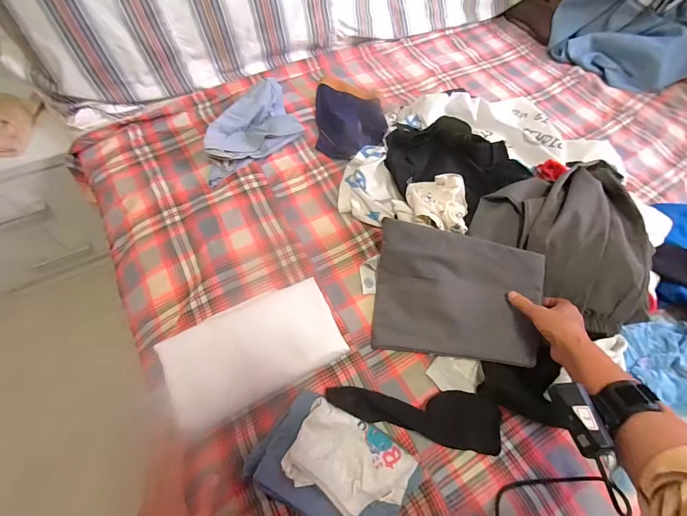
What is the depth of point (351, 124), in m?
0.773
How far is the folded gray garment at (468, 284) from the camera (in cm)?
53.0
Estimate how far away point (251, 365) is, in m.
0.494
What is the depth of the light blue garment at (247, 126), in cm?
72.3
